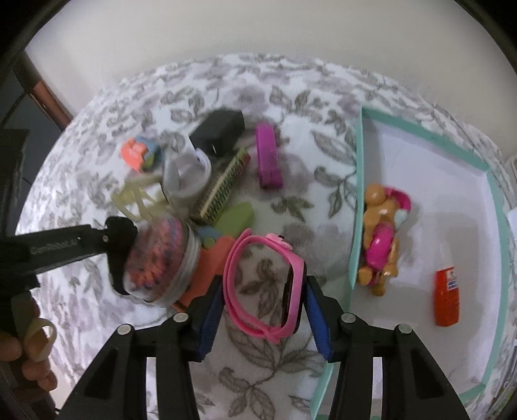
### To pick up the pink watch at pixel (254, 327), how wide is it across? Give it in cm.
Around 4.7 cm

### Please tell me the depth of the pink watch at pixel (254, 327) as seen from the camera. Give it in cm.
Around 11.4 cm

